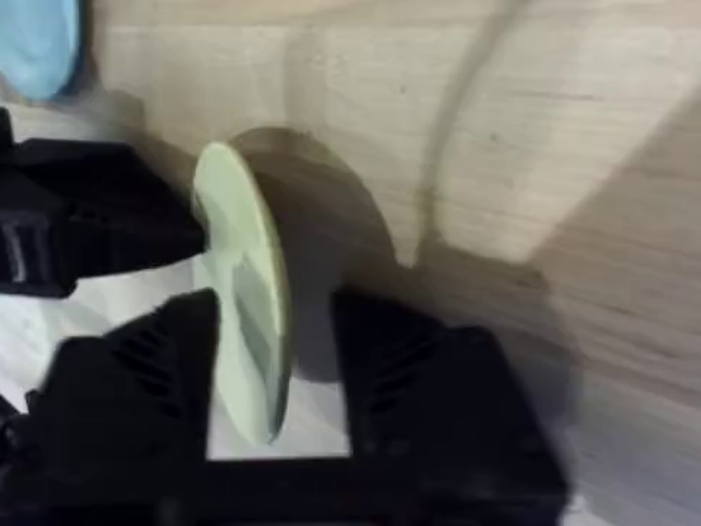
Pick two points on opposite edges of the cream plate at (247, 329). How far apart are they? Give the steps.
Real size ≈ 10.5 cm
Edges: (219, 142), (265, 443)
Size in pixels = √((265 − 219)² + (443 − 142)²) = 304 px
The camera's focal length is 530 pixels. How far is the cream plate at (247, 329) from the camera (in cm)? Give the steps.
Distance from the camera = focal length × real size ÷ size in pixels = 530 × 10.5 ÷ 304 = 18.3 cm
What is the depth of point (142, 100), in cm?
24.6
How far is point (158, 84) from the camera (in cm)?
23.4
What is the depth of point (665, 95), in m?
0.118
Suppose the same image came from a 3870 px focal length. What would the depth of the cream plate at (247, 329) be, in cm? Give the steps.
Distance from the camera = focal length × real size ÷ size in pixels = 3870 × 10.5 ÷ 304 = 133.7 cm
